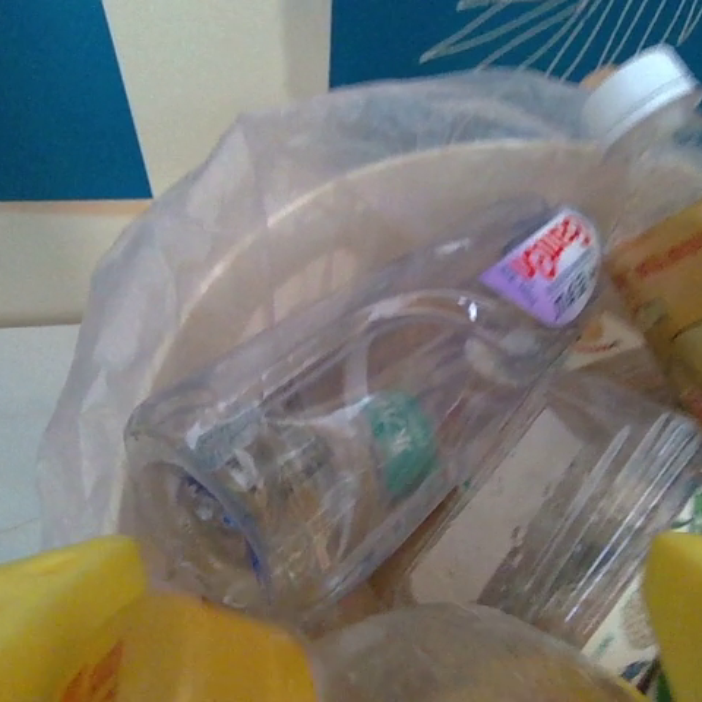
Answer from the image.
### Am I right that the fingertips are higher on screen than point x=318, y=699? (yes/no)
Yes.

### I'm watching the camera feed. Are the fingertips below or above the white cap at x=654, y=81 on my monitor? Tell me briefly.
In the shot, the fingertips are below the white cap at x=654, y=81.

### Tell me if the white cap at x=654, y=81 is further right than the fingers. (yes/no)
yes

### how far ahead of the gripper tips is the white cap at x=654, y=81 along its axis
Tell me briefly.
The approach-axis offset between the TCP and the white cap at x=654, y=81 is 0.116 m.

